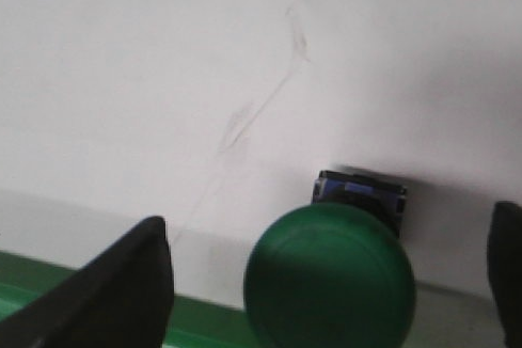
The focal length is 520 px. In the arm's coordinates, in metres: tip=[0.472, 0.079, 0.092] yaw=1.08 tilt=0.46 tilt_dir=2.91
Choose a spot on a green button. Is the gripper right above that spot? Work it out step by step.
Green button: at (330, 284)
Going straight down, the gripper lands at: (337, 250)
Offset right in the image ≈ -0.002 m
Offset up in the image ≈ -0.007 m
Image right, in the arm's axes = (cos(yaw), sin(yaw)) = (cos(1.08), sin(1.08)) = (0.471, 0.882)
Image up, in the arm's axes = (-sin(yaw), cos(yaw)) = (-0.882, 0.471)
Move = offset right × image right + offset up × image up = -0.002 × (0.471, 0.882) + (-0.007) × (-0.882, 0.471) = (0.005, -0.005) m
Target = tip + move = (0.472, 0.079) + (0.005, -0.005) = (0.477, 0.074) m
Distance to move = √(0.005² + (-0.005)²) = 0.007 m
Lined up (within 0.02 m)? 0.007 < 0.02, so yes
